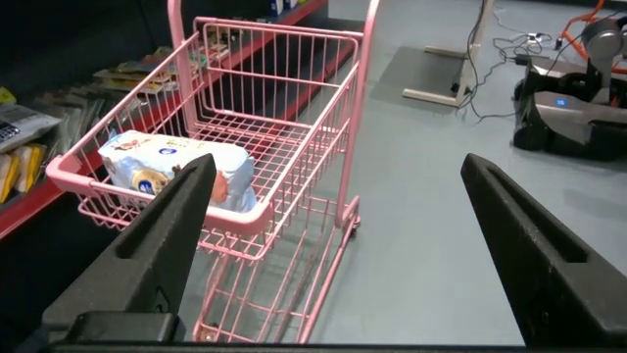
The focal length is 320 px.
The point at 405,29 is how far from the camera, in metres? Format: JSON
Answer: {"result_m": 2.52}
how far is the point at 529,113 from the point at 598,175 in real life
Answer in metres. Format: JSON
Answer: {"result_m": 0.39}
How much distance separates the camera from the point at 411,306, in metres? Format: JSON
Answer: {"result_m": 1.02}
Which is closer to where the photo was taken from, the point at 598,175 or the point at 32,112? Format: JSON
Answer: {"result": "point at 32,112"}
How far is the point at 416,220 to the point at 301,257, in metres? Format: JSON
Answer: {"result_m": 0.47}
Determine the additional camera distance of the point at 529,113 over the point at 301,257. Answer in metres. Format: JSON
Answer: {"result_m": 0.24}
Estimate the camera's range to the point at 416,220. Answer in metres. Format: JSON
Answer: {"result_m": 1.26}
